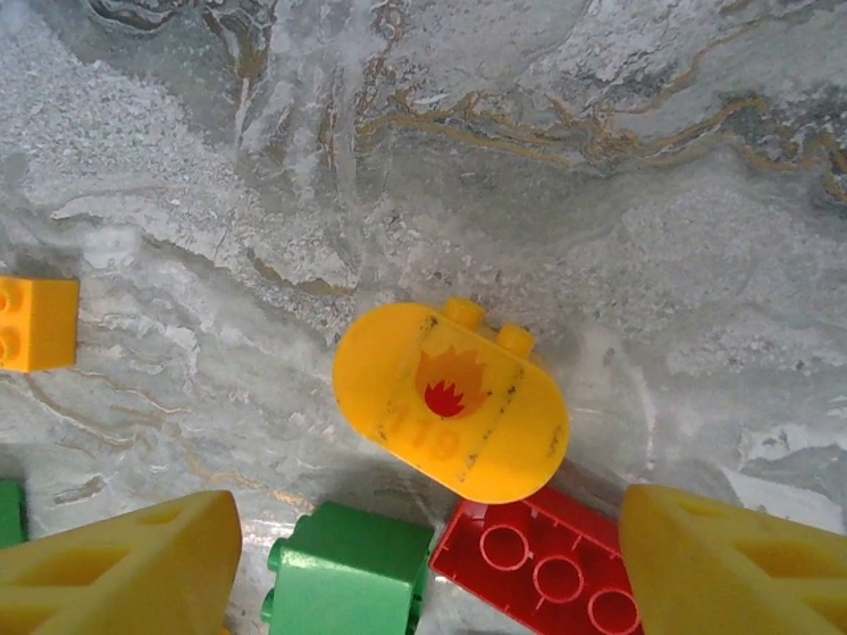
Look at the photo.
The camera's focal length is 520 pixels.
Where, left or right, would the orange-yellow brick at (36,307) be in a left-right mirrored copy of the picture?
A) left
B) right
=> B
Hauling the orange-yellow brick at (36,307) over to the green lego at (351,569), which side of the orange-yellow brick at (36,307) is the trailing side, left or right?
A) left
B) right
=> A
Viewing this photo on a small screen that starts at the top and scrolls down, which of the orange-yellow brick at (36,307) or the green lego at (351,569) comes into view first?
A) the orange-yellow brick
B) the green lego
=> A
